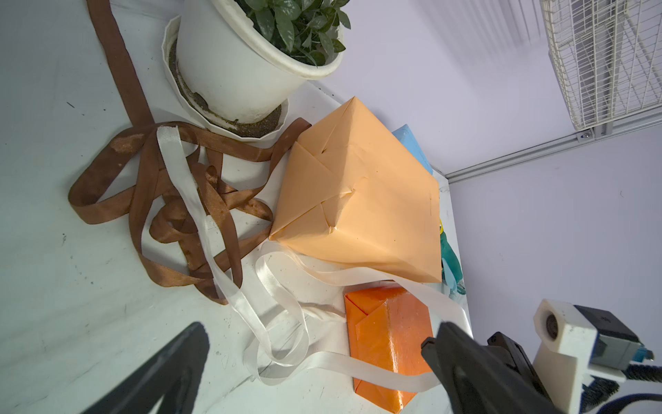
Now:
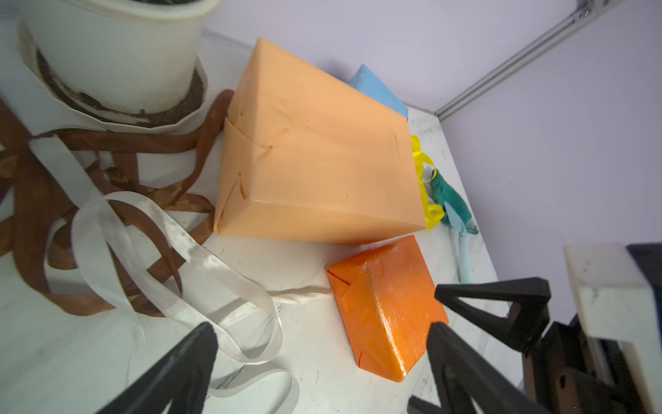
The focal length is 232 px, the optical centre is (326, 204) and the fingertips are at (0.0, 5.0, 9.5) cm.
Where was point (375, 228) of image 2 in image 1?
[402, 271]
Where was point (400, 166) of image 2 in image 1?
[430, 224]
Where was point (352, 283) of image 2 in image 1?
[370, 314]
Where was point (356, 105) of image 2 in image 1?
[408, 166]
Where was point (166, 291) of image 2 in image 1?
[228, 281]
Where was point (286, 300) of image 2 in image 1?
[311, 313]
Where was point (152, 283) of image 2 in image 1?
[218, 271]
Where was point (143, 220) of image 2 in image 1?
[221, 214]
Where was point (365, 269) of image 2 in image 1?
[385, 305]
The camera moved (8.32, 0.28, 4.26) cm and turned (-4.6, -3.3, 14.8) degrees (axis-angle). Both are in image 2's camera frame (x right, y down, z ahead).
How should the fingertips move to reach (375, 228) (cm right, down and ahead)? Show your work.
In image 1: (402, 271)
Lens distortion: small
Without the rotation = (402, 271) rotated by (4.6, 3.3, -14.8) degrees = (428, 229)
Parallax in x = 428 − 375 = 53 px
Pixels from centre = 428 − 326 = 102 px
Depth = (focal length × move right − pixels from centre × move ahead) ÷ parallax = (232 × 8.32 − 102 × 4.26) ÷ 53 = (1930.24 − 434.52) ÷ 53 = 1495.72 ÷ 53 = 28.2 cm
Right of the camera ≈ 6.1 cm
Down from the camera ≈ 2.7 cm
Offset = (right, down, depth) − fingertips = (6.1, 2.7, 28.2) − (0.0, 5.0, 9.5) = (6.1, -2.3, 18.7) cm
Between the fingers? no
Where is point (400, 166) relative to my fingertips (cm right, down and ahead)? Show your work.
In image 1: (430, 224)
Lens distortion: small
Without the rotation = (430, 224) rotated by (4.6, 3.3, -14.8) degrees = (446, 176)
Parallax in x = 446 − 400 = 46 px
Pixels from centre = 446 − 326 = 120 px
Depth = (focal length × move right − pixels from centre × move ahead) ÷ parallax = (232 × 8.32 − 120 × 4.26) ÷ 46 = (1930.24 − 511.2) ÷ 46 = 1419.04 ÷ 46 = 30.8 cm
Right of the camera ≈ 10.0 cm
Down from the camera ≈ -4.7 cm
Offset = (right, down, depth) − fingertips = (10.0, -4.7, 30.8) − (0.0, 5.0, 9.5) = (10.0, -9.7, 21.3) cm
Between the fingers? no
